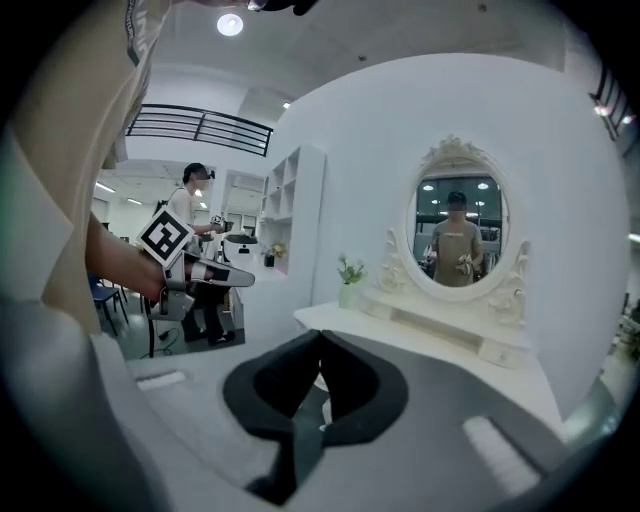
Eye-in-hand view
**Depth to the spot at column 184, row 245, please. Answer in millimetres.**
I'd say 164 mm.

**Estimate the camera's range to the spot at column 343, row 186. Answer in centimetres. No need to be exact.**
Roughly 111 cm.

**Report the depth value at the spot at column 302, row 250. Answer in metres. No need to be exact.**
1.28 m from the camera.

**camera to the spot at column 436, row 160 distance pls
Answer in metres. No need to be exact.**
Around 0.55 m.

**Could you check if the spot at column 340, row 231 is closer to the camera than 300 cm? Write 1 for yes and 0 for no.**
1

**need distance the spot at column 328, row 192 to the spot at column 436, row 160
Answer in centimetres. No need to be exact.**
I'd say 87 cm.

